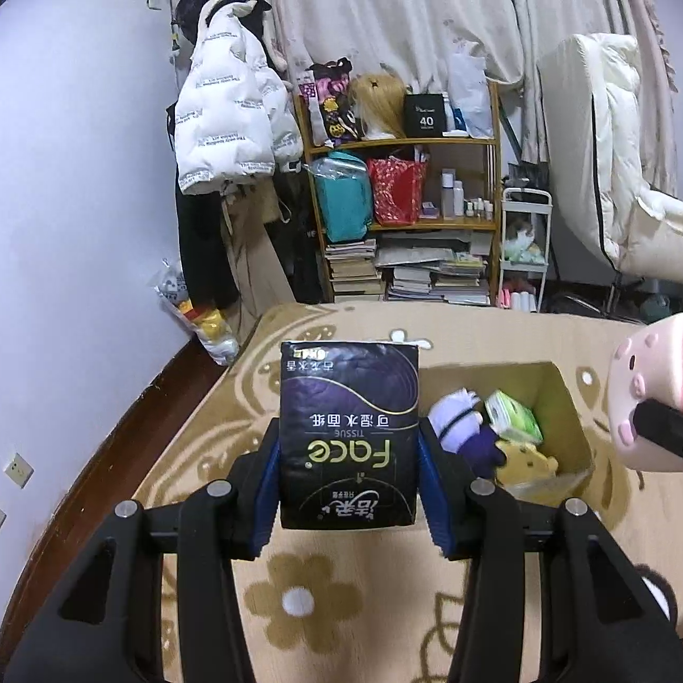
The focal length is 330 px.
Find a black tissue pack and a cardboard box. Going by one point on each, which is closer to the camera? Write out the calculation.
Black tissue pack: pixel (350, 397), depth ≈ 9.1 cm
Cardboard box: pixel (537, 385), depth ≈ 34.2 cm
Depths: 9.1 < 34.2
Closer: black tissue pack
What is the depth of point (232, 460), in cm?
39.7
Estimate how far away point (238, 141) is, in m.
0.729
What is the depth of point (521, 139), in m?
1.005
